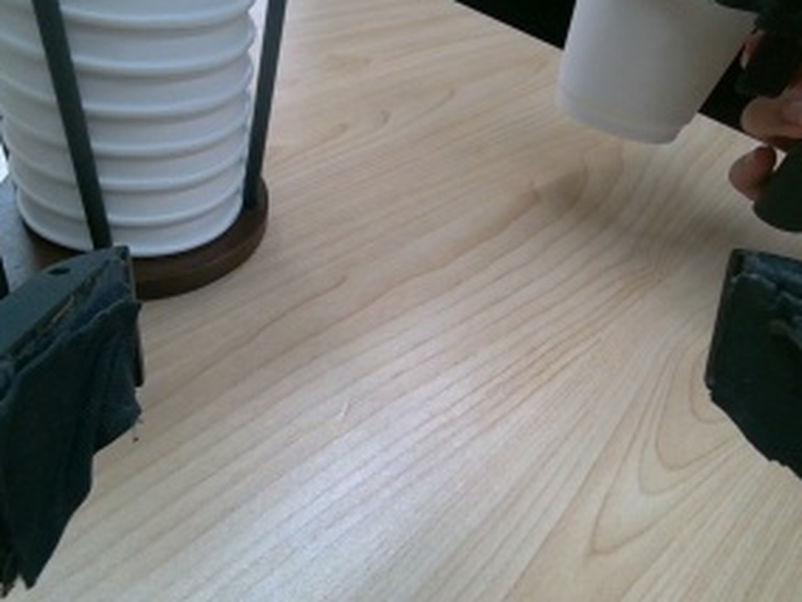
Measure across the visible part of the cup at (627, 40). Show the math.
Actual span ≈ 6.5 cm
Edge pixels: (577, 5), (704, 94)
Span in the image = √((704 − 577)² + (94 − 5)²) = 155 px
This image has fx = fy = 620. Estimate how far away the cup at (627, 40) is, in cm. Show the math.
Distance from the camera = focal length × actual span / span in the image = 620 × 6.5 / 155 = 26.0 cm
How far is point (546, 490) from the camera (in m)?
0.189
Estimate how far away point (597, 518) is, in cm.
18.4
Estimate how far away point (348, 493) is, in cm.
17.9
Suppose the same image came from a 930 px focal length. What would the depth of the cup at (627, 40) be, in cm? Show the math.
Distance from the camera = focal length × actual span / span in the image = 930 × 6.5 / 155 = 39.0 cm
